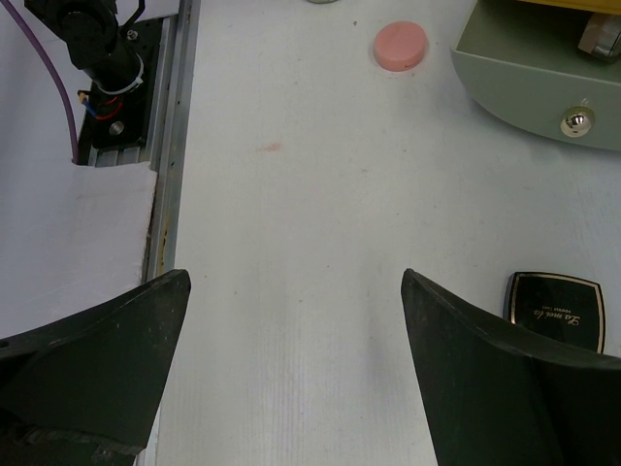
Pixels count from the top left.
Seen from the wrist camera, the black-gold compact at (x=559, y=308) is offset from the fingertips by 8 inches right.
